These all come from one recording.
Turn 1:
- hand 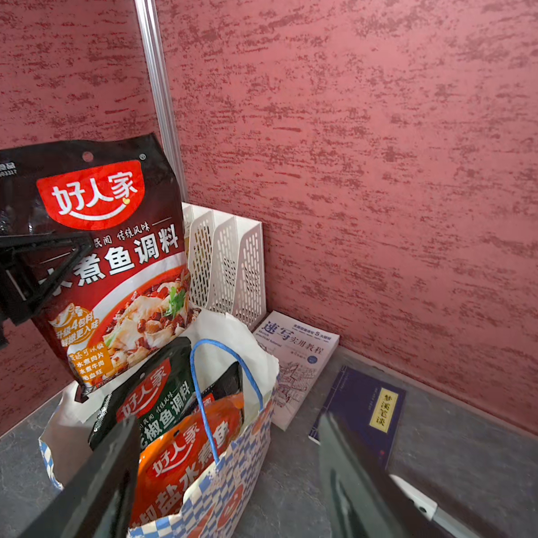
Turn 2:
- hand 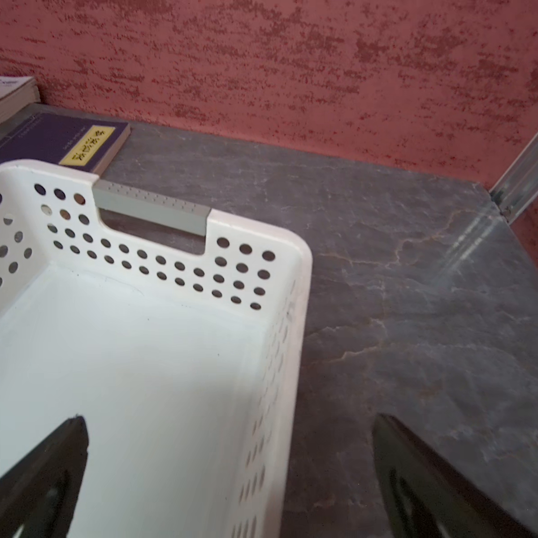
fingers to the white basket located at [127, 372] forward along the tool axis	86 millimeters
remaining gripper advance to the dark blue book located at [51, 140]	324 millimeters
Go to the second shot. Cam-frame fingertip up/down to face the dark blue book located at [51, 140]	up
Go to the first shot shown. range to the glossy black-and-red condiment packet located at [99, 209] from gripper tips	245 millimeters
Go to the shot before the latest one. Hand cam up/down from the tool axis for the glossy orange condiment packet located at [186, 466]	down
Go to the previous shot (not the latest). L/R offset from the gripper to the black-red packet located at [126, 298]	left 106 millimeters
